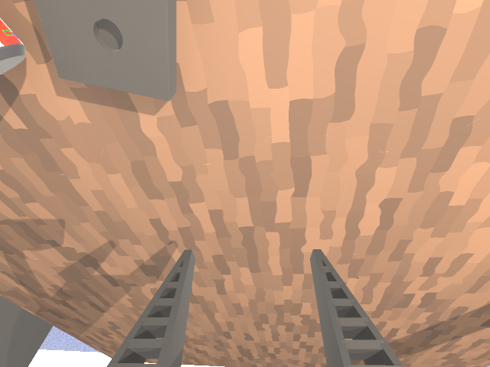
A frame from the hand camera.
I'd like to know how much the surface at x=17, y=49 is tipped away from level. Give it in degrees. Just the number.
74
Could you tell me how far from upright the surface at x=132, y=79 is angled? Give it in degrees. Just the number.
90
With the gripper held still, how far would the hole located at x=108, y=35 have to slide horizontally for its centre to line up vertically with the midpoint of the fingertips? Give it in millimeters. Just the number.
122
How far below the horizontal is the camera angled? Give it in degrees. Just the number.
49
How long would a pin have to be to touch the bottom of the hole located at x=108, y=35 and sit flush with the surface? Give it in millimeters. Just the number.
5
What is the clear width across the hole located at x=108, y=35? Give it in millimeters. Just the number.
17
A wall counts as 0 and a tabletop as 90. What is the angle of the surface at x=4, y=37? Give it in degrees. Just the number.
15
